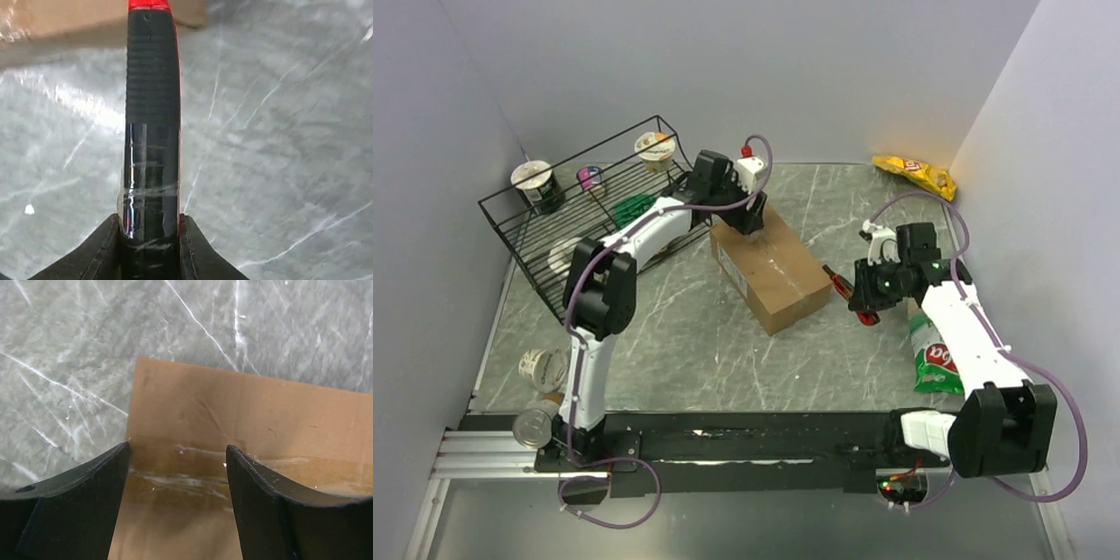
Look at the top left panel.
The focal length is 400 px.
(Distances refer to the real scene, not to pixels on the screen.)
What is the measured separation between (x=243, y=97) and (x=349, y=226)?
107 mm

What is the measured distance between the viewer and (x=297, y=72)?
0.244 meters

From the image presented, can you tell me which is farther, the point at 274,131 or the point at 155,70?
the point at 274,131

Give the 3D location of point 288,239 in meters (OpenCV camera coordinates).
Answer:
(0.068, 0.067, 0.266)

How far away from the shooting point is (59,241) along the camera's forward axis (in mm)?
307

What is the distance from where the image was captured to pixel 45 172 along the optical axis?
29.7 cm

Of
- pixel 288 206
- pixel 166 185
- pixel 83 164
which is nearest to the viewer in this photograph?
pixel 166 185

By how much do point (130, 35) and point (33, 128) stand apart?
19.7 cm

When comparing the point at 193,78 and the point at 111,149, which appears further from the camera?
the point at 111,149

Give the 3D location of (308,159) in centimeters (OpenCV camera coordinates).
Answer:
(7.6, 1.2, 25.3)

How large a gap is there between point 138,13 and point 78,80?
0.165 m

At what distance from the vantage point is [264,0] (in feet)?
0.789

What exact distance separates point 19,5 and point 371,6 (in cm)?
18.3

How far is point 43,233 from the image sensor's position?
0.309 m

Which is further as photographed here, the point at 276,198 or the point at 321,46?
the point at 276,198

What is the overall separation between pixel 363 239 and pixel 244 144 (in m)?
0.098

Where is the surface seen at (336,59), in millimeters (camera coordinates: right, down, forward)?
(86, -46, 239)

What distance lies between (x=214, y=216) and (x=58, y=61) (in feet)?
0.503

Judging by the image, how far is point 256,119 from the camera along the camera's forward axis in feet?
0.837

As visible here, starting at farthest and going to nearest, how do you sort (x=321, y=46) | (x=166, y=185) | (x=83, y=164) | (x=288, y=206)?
1. (x=83, y=164)
2. (x=288, y=206)
3. (x=321, y=46)
4. (x=166, y=185)

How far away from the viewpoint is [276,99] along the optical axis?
0.821ft

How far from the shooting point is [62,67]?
0.276 metres

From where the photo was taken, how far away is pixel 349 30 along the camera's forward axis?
0.234 meters
